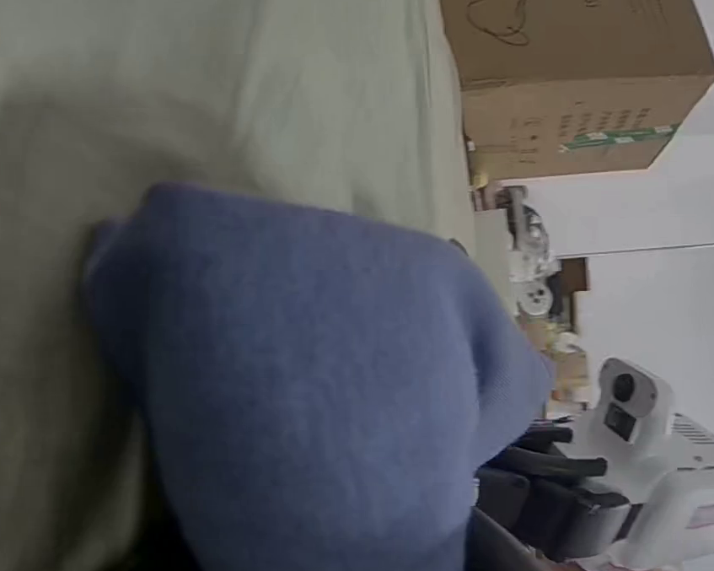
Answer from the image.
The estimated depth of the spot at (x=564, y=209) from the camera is 277.5 centimeters.
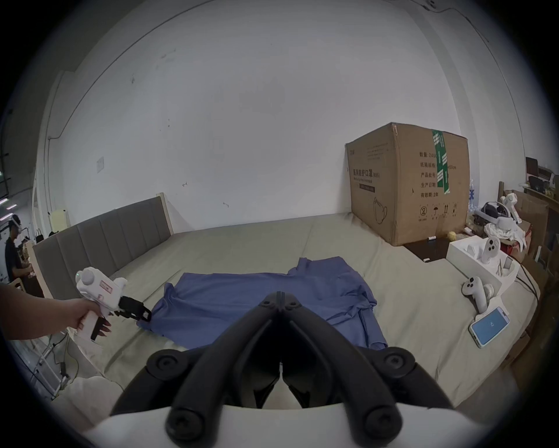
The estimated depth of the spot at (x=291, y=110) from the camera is 98.2 centimeters.
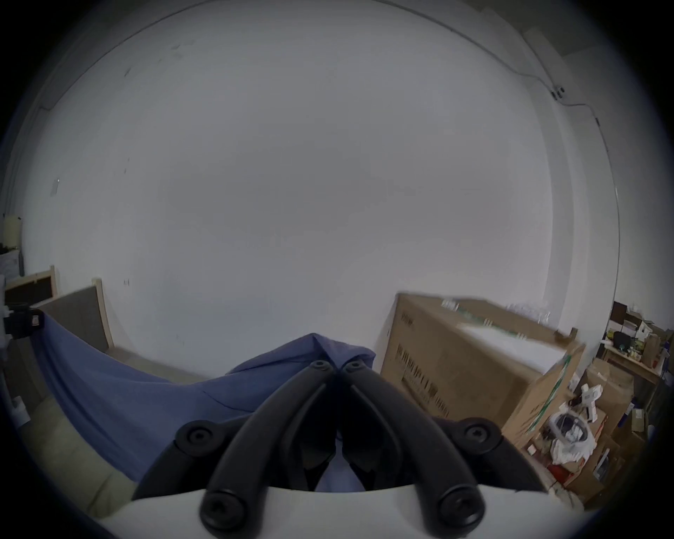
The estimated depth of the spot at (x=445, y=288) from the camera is 82.0 centimeters.
